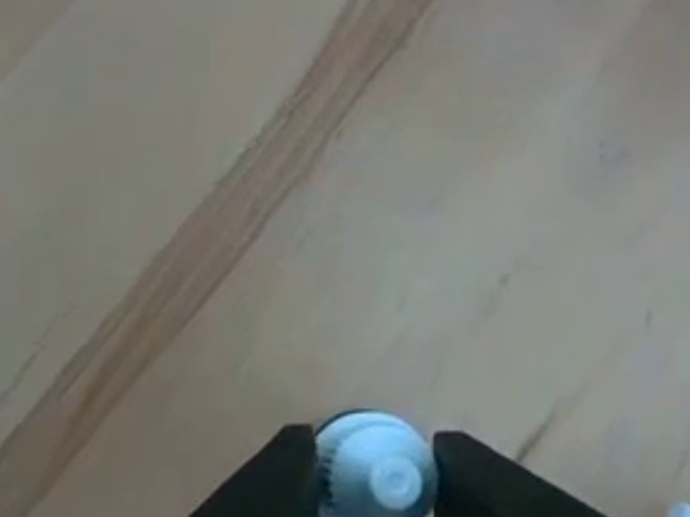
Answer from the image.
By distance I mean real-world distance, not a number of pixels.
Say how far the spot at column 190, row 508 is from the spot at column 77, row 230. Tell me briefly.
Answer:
Around 5.4 centimetres, point to point.
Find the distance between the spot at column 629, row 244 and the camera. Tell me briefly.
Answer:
I'd say 15.7 centimetres.
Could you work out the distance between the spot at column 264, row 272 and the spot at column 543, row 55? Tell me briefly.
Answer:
Roughly 7.1 centimetres.
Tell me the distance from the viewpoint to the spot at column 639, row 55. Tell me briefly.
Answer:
Roughly 16.7 centimetres.
